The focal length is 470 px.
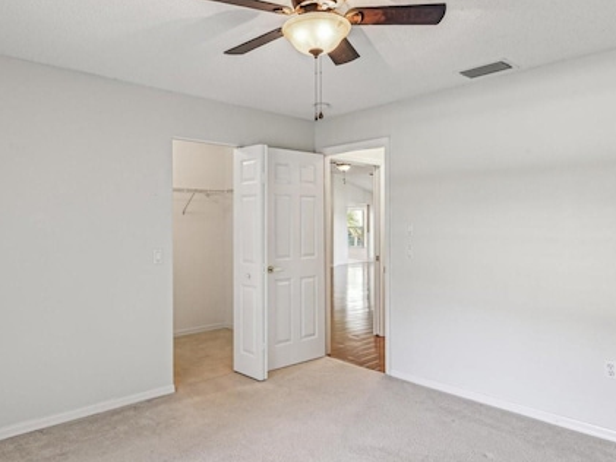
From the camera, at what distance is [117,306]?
3.55m

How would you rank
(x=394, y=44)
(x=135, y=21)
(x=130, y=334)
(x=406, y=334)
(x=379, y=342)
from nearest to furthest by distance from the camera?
(x=135, y=21) < (x=394, y=44) < (x=130, y=334) < (x=406, y=334) < (x=379, y=342)

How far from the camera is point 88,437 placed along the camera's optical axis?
3014 mm

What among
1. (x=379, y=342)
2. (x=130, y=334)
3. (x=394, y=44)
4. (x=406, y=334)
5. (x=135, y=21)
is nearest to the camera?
(x=135, y=21)

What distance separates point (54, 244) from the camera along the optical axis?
3215 millimetres

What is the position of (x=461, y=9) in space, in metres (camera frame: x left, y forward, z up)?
(-0.81, 2.51, 1.18)

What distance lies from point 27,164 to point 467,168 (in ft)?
10.9

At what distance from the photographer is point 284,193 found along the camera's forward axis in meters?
4.50

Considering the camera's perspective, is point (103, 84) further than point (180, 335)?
No

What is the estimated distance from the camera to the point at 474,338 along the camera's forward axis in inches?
152

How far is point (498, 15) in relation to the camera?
2593mm

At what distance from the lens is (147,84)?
3.64 meters

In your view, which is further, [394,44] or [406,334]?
[406,334]

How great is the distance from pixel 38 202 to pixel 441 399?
3375 millimetres

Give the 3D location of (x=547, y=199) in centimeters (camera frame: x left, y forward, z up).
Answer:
(-169, 345, 23)

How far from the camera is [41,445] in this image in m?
2.89

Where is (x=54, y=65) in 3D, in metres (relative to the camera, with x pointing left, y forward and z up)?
(1.80, 3.17, 1.18)

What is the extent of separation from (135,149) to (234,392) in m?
2.13

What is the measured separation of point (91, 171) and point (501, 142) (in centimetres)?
311

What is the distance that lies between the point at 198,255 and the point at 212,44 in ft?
12.0

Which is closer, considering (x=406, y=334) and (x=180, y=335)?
(x=406, y=334)

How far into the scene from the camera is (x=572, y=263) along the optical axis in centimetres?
335

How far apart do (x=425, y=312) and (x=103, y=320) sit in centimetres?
265
